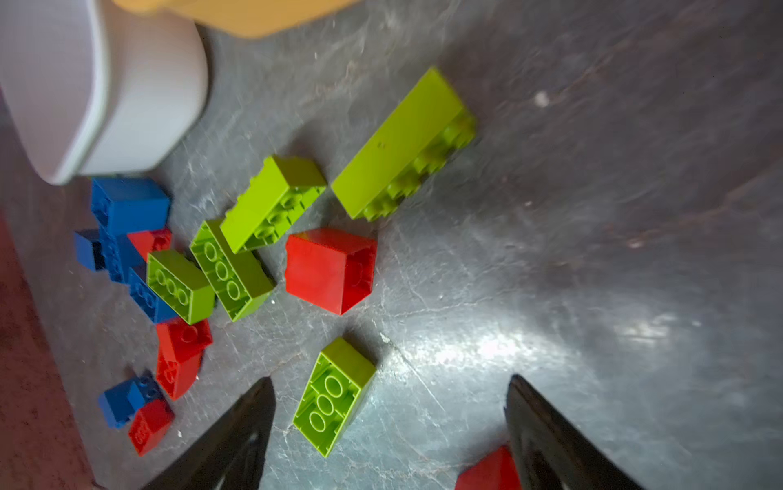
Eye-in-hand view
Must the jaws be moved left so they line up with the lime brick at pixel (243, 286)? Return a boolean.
True
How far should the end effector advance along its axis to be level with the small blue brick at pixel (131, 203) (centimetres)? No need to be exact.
Something like 15 centimetres.
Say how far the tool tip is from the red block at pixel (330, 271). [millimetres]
63 millimetres from the fingertips.
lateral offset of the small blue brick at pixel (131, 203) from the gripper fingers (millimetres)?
About 201 millimetres to the left, I think.
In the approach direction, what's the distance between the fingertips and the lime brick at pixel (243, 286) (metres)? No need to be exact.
Approx. 0.10 metres.
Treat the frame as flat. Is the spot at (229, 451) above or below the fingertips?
The spot at (229, 451) appears below the fingertips in the frame.
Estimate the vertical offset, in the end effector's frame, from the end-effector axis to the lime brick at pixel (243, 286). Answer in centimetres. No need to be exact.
The gripper should go 3 centimetres down.
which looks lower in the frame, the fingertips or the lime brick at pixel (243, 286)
In the frame, the fingertips appear lower than the lime brick at pixel (243, 286).
